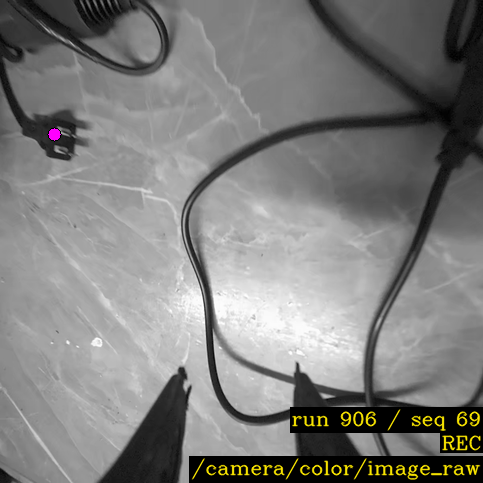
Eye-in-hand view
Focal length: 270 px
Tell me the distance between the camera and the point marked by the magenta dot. 0.199 metres
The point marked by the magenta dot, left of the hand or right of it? Left
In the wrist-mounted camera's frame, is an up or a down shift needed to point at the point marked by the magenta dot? Up
